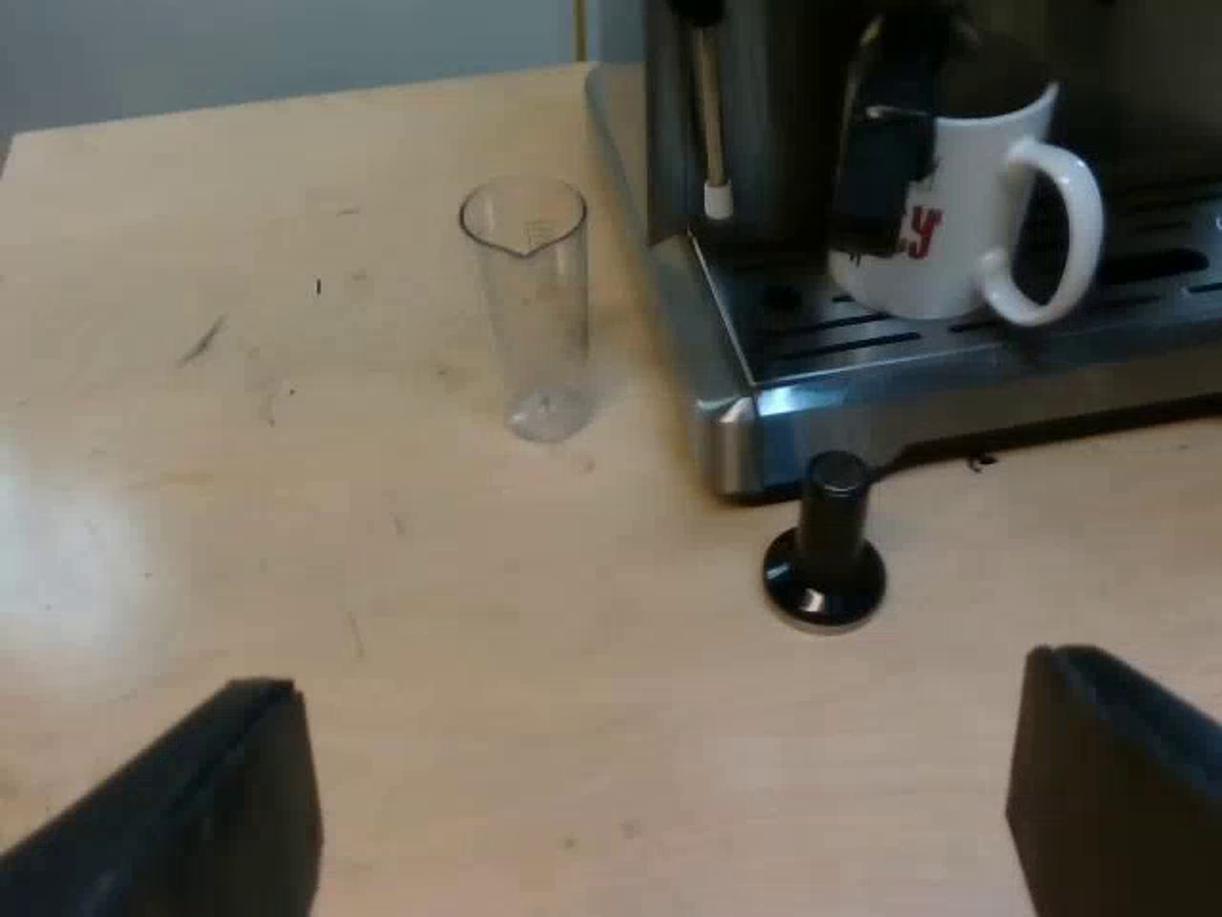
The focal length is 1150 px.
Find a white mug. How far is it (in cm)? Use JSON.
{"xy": [965, 214], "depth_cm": 45.7}
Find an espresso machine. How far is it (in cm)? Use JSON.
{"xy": [715, 96], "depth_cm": 47.5}
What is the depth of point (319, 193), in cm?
67.7
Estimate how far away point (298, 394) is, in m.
0.56
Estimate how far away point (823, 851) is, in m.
0.40
